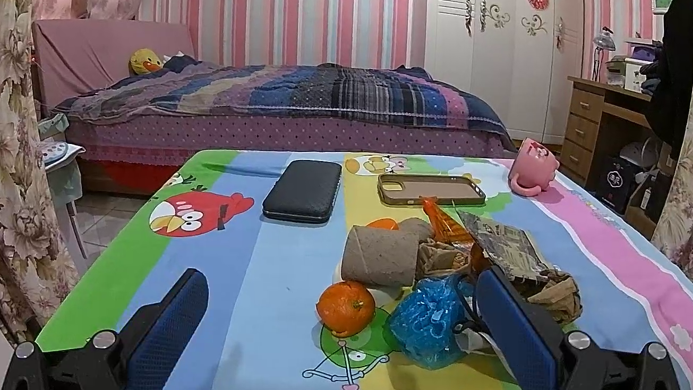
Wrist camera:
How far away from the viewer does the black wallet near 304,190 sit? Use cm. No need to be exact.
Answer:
42 cm
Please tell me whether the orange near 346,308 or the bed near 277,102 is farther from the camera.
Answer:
the bed
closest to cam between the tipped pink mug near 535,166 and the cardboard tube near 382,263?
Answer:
the cardboard tube
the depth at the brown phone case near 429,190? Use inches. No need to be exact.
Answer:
18 in
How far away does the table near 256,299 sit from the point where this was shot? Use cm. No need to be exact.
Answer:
25 cm
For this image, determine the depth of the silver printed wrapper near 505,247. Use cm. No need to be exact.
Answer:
27 cm
